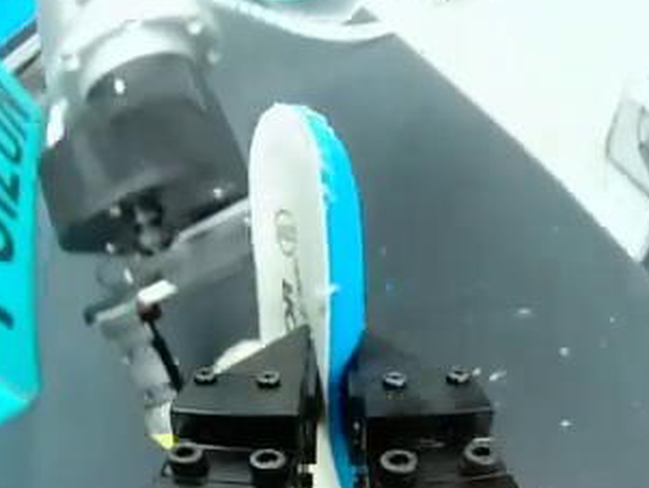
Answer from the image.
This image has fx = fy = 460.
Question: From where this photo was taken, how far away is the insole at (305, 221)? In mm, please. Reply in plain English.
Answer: 107 millimetres.

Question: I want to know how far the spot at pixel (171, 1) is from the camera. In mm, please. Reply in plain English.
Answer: About 179 millimetres from the camera.

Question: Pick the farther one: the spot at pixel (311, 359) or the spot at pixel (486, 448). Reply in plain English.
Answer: The spot at pixel (311, 359), I'd say.

